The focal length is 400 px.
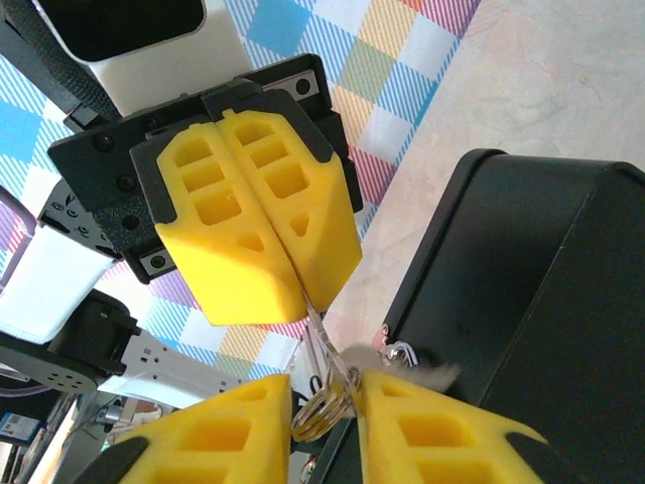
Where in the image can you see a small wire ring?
(323,411)

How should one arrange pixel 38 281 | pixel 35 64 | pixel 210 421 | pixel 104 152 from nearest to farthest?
pixel 210 421, pixel 104 152, pixel 35 64, pixel 38 281

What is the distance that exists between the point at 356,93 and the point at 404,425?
0.744 meters

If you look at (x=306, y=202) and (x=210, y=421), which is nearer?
(x=210, y=421)

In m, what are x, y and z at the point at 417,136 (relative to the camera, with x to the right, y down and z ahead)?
(0.179, -0.191, 0.706)

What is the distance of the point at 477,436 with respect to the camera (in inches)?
2.48

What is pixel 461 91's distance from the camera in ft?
2.024

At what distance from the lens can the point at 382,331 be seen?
22.7cm

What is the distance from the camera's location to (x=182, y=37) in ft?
0.417

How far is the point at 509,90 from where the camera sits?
0.503 metres

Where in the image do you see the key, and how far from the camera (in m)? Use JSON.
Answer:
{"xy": [310, 315], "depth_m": 0.088}

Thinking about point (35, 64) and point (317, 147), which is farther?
point (35, 64)

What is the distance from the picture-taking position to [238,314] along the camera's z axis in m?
0.097

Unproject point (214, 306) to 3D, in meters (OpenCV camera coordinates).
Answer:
(-0.026, 0.016, 0.099)

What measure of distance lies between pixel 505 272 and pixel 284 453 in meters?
0.130

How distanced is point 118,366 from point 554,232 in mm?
431

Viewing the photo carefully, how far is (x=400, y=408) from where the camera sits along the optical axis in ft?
0.237

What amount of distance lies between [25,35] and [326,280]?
0.181 m

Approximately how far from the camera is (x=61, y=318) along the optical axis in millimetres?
349
